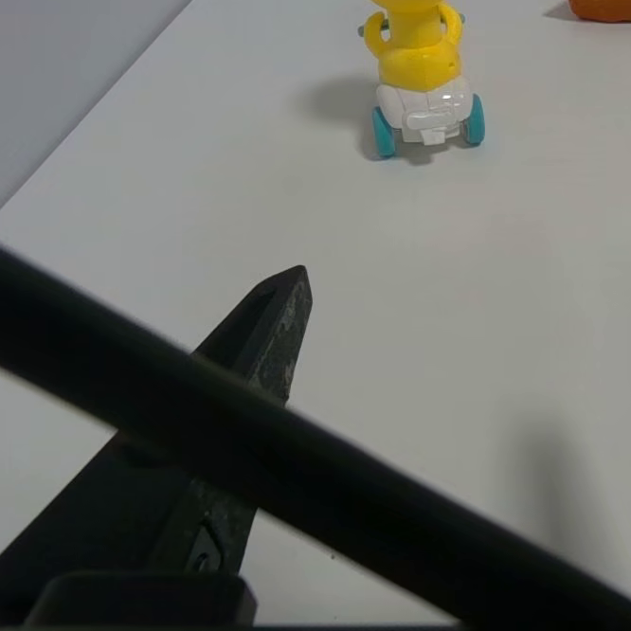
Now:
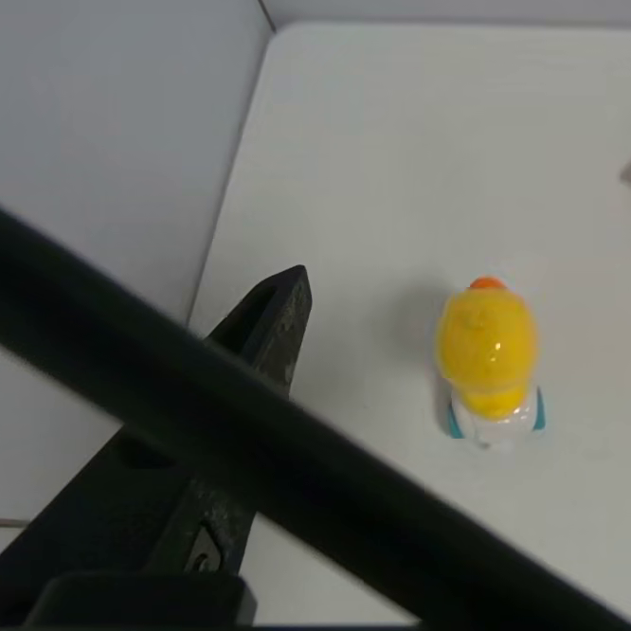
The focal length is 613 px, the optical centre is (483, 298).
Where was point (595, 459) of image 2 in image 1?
[549, 162]
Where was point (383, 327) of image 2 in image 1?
[305, 103]
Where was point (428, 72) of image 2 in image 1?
out of view
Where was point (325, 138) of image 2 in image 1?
[257, 16]
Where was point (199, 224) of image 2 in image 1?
[113, 49]
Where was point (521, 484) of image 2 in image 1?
[464, 186]
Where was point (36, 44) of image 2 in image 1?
out of view
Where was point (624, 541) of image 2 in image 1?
[595, 214]
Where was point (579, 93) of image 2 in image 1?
out of view
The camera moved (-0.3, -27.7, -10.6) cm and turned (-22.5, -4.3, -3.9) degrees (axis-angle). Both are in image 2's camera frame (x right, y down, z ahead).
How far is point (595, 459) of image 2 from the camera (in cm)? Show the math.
Same point in image 1: (549, 162)
Lens distortion: small
Without the rotation = (549, 162) rotated by (22.5, 4.3, 3.9) degrees = (634, -127)
Parallax in y = -127 − 459 = -586 px
Pixels from centre = -127 − 298 = -425 px
Depth = (focal length × move down − pixels from centre × move ahead) / parallax = (613 × (-27.7) − (-425) × (-10.6)) / (-586) = (-16980.1 − 4505) / (-586) = -21485.1 / (-586) = 36.7 cm
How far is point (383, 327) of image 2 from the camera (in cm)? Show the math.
Same point in image 1: (305, 103)
Lens distortion: small
Without the rotation = (305, 103) rotated by (22.5, 4.3, 3.9) degrees = (343, -225)
Parallax in y = -225 − 327 = -552 px
Pixels from centre = -225 − 298 = -523 px
Depth = (focal length × move down − pixels from centre × move ahead) / parallax = (613 × (-27.7) − (-523) × (-10.6)) / (-552) = (-16980.1 − 5543.8) / (-552) = -22523.9 / (-552) = 40.8 cm
